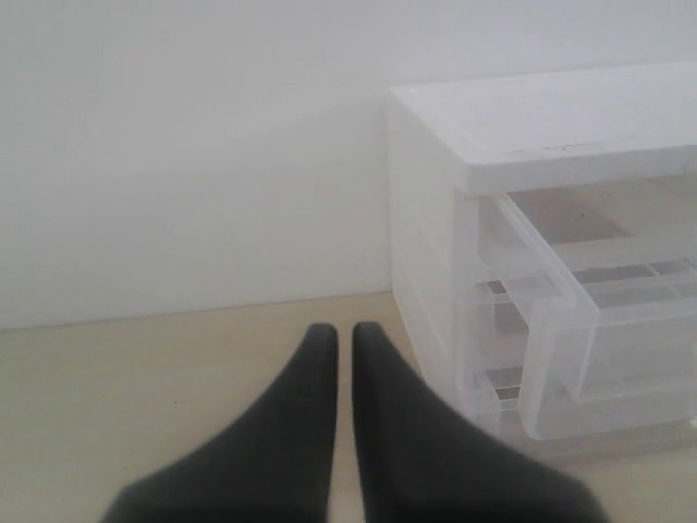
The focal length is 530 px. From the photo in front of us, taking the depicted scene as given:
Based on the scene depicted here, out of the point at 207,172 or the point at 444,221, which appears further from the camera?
the point at 207,172

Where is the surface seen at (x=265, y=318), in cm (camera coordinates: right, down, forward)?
(-9.3, 9.3, 61.0)

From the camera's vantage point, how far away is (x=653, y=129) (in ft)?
1.165

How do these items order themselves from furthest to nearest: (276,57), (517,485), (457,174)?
1. (276,57)
2. (457,174)
3. (517,485)

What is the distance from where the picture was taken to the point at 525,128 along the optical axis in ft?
1.202

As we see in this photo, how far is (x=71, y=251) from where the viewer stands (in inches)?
22.55

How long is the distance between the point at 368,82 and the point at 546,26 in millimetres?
173

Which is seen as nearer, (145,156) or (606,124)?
(606,124)

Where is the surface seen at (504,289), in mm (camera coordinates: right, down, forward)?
(108, 35, 365)

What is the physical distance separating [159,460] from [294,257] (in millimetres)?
247

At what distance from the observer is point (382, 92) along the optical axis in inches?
20.49

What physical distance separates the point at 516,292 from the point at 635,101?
19.3cm

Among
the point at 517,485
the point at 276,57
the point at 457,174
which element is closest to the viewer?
the point at 517,485

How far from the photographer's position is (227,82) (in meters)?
0.503

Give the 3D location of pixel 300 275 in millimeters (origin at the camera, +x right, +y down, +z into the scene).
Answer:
(-53, 44, 614)

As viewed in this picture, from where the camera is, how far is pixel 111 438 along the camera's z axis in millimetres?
458

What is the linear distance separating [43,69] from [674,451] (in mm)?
614

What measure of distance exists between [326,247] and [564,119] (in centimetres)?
29.5

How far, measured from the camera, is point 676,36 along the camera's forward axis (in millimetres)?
525

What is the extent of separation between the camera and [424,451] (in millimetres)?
64

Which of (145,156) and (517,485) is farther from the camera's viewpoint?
(145,156)

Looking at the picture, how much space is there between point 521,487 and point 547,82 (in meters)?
0.507

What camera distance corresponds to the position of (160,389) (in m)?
0.511
